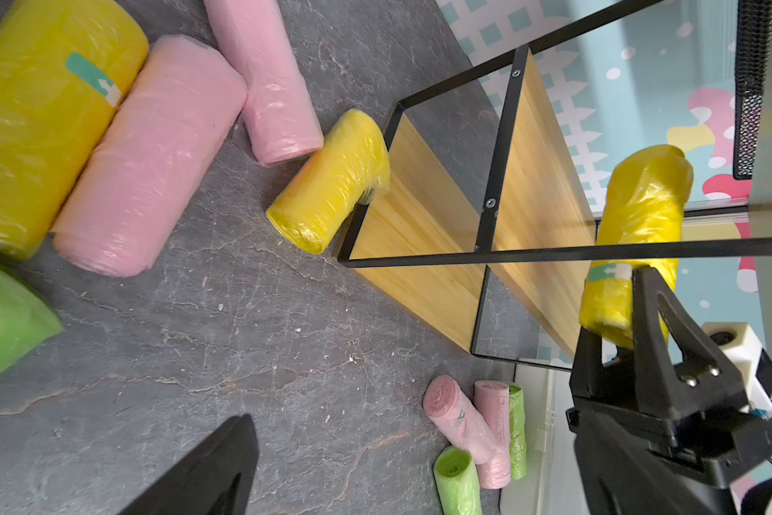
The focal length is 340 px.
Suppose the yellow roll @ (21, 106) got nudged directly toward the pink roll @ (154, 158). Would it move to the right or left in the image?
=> right
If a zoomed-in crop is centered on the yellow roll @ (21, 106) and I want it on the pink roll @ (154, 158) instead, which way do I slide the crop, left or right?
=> right
